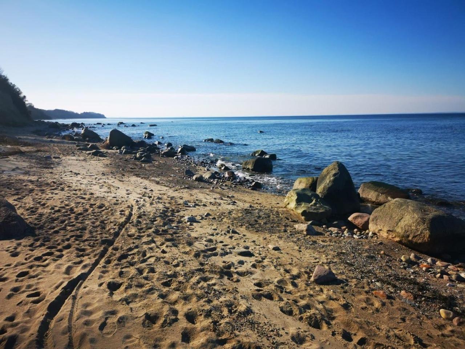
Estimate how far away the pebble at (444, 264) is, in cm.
578.1
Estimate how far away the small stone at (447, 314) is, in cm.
410.2
